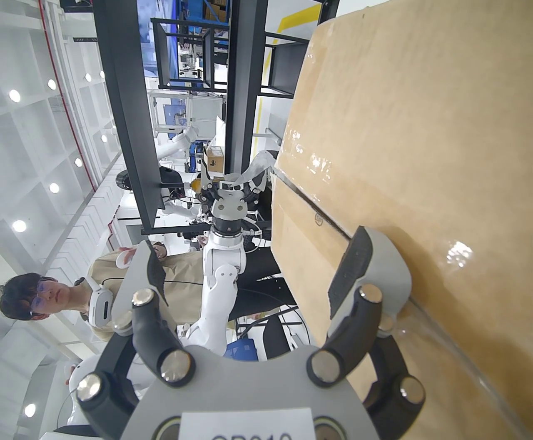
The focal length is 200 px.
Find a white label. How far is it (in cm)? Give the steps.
Position in the image: (276, 423)
Edge pixels: (180, 423), (313, 423)
Size in the image = 313 - 180 = 133 px
True size ≈ 3.4 cm
Depth = focal length · true size / size in the image = 200 · 3.4 / 133 = 5.1 cm
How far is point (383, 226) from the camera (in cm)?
10.1
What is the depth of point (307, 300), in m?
0.206
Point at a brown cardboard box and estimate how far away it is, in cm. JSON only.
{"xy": [408, 138], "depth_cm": 8.7}
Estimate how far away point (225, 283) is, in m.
0.475
